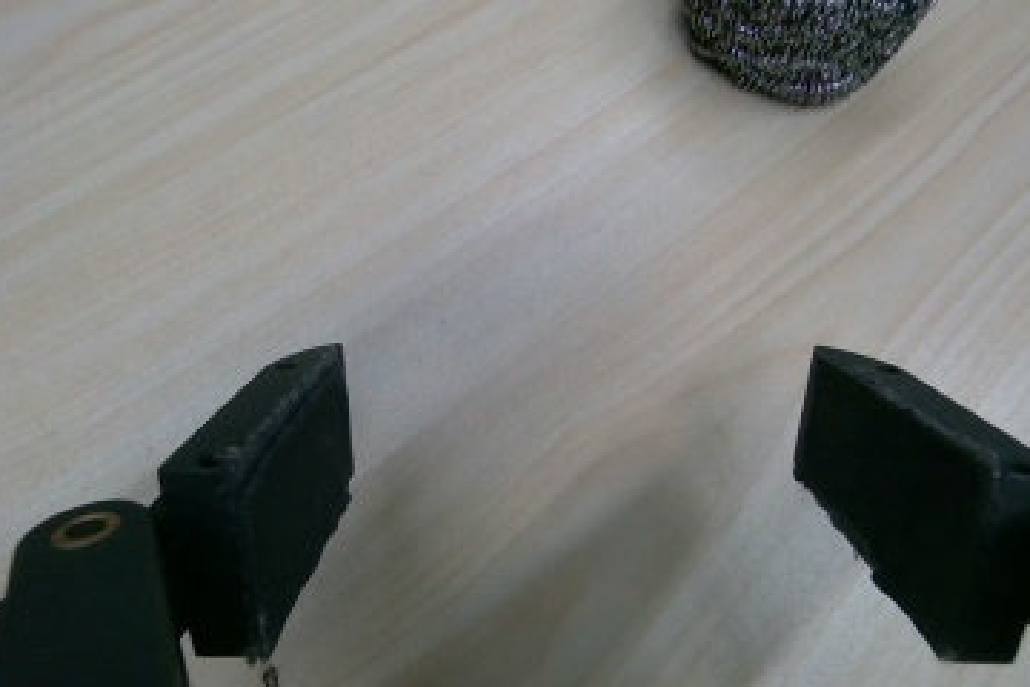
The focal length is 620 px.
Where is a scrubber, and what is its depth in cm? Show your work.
Pixel: (805, 47)
Opposite edges: (693, 54), (896, 54)
Apparent span = 896 − 693 = 203 px
Actual span ≈ 4.6 cm
Distance = focal length × actual span / apparent span = 620 × 4.6 / 203 = 14.0 cm
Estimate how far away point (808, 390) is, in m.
0.094
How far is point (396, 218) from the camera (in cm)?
14.0
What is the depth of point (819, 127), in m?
0.156
